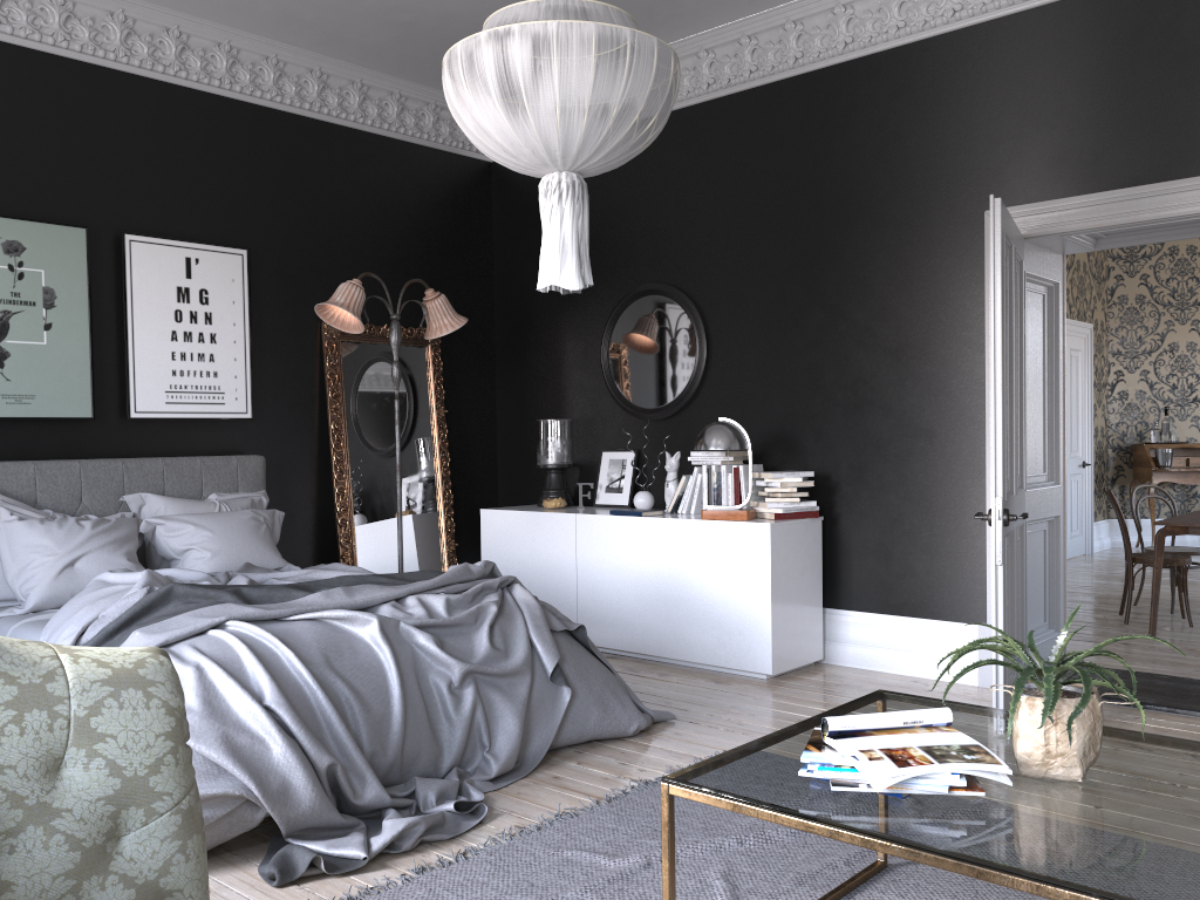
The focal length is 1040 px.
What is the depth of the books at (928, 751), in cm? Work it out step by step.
Endpoints: (823, 718), (1011, 772)
Physical size ≈ 44.2 cm
Apparent size = √((1011 - 823)² + (772 - 718)²) = 196 px
Depth = focal length × physical size / apparent size = 1040 × 44.2 / 196 = 234.5 cm
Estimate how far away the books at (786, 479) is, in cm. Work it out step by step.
Endpoints: (762, 479), (810, 479)
Physical size ≈ 28.3 cm
Apparent size = 810 - 762 = 48 px
Depth = focal length × physical size / apparent size = 1040 × 28.3 / 48 = 613.2 cm
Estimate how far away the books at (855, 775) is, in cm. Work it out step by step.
Endpoints: (798, 770), (963, 778)
Physical size ≈ 37.8 cm
Apparent size = √((963 - 798)² + (778 - 770)²) = 165 px
Depth = focal length × physical size / apparent size = 1040 × 37.8 / 165 = 238.3 cm
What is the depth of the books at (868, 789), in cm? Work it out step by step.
Endpoints: (810, 783), (919, 792)
Physical size ≈ 25.3 cm
Apparent size = √((919 - 810)² + (792 - 783)²) = 109 px
Depth = focal length × physical size / apparent size = 1040 × 25.3 / 109 = 241.4 cm
